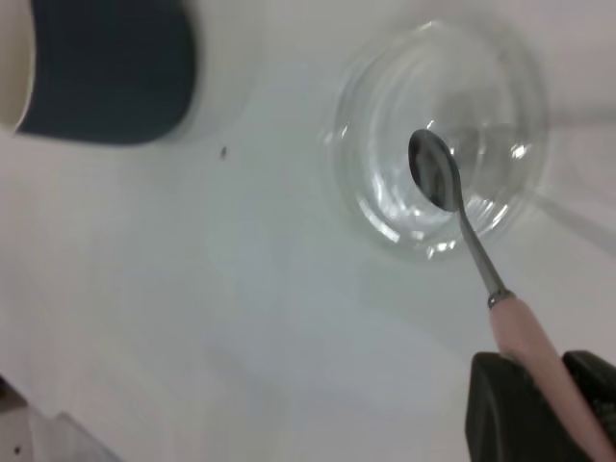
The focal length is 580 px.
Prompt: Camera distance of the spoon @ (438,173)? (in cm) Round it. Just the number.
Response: 19

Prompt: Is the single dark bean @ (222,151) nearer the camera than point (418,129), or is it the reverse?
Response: point (418,129)

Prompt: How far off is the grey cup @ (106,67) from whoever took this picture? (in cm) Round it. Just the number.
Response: 28

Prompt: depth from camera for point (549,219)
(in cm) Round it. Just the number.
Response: 19

